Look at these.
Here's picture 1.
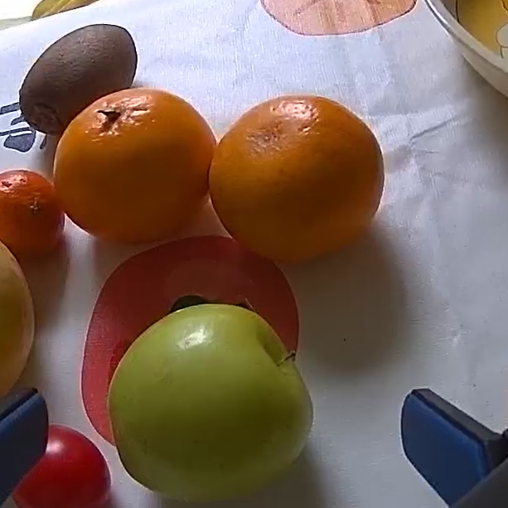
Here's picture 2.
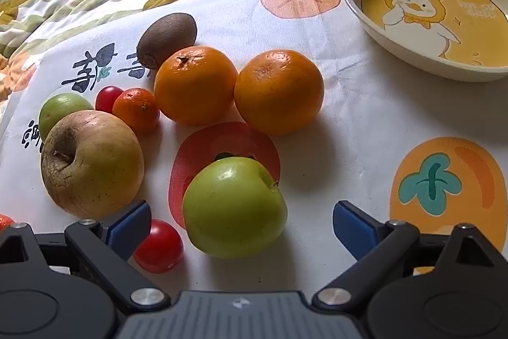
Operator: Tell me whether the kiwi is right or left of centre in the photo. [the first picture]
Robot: left
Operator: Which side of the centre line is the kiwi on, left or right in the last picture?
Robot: left
